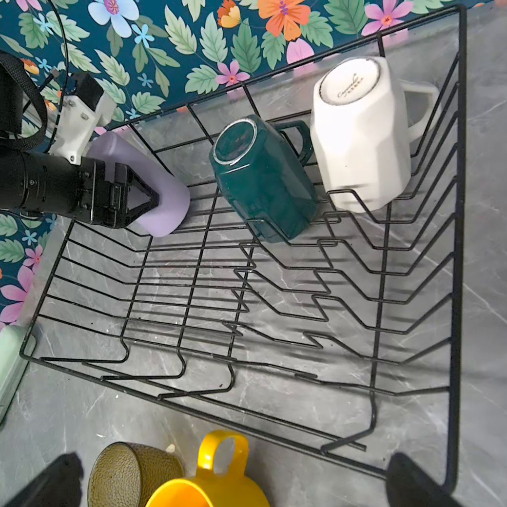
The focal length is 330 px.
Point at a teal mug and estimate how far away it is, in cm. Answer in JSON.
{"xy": [261, 177], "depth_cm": 29.7}
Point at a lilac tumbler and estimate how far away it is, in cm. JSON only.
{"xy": [169, 203], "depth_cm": 45.5}
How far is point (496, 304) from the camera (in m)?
0.27
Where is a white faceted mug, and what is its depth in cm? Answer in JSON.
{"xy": [357, 132], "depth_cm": 25.6}
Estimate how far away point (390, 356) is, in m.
0.30
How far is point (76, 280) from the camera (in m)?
0.61
